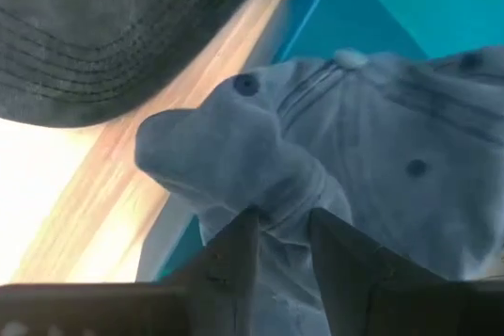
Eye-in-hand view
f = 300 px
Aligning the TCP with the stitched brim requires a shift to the left.
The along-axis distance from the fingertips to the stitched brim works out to 34 mm.
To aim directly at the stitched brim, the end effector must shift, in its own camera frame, up.
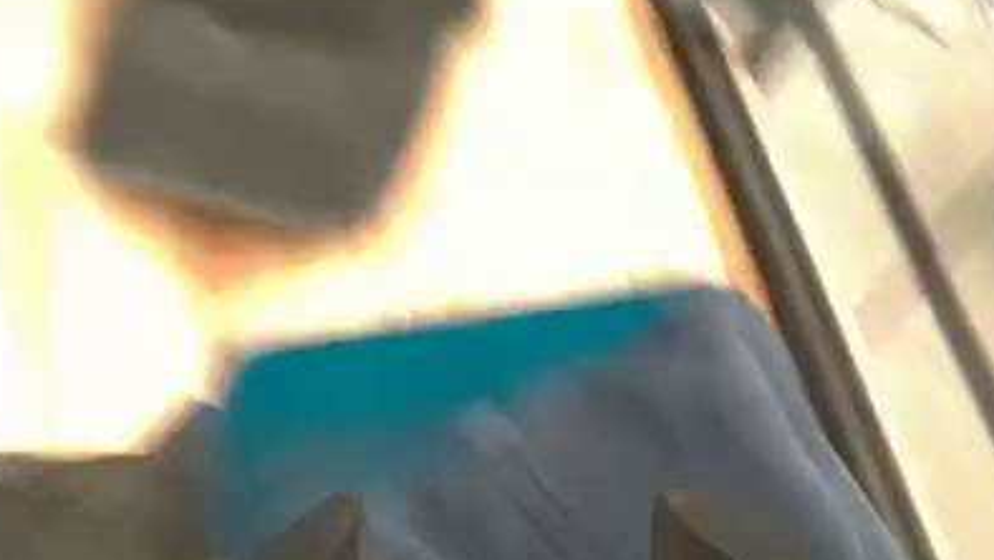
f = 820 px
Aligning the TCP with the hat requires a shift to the left.
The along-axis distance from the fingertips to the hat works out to 274 mm.
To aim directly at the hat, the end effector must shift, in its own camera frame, up.
